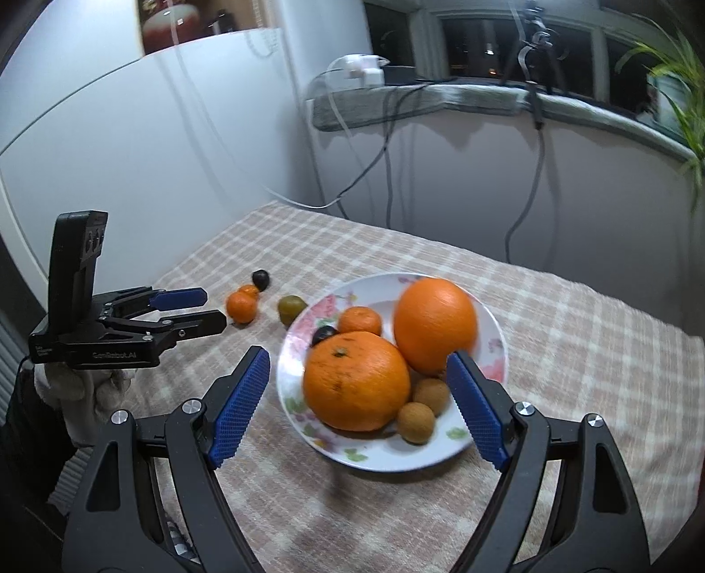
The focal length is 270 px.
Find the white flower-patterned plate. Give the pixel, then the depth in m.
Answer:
[438,448], 0.144 m

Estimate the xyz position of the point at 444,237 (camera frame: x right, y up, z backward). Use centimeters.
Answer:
(18.3, 9.8, -51.7)

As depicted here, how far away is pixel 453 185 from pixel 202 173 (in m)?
0.462

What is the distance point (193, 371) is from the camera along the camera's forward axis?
251 millimetres

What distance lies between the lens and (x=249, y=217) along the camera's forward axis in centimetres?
51.3

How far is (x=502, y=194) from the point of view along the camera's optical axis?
0.382m

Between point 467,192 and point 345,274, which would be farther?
point 467,192

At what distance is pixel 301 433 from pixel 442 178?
1.462 ft

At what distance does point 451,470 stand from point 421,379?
0.239 feet

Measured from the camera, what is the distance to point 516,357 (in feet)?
0.670

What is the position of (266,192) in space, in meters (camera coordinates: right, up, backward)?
(-0.190, 0.206, -0.556)

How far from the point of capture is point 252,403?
95 mm

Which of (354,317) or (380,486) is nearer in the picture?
(380,486)

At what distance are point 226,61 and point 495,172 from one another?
53.6 cm

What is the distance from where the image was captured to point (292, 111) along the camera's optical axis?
51.9 centimetres

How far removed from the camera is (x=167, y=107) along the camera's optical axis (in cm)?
31.5

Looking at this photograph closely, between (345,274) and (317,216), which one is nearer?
(345,274)

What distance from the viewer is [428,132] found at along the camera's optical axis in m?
0.398
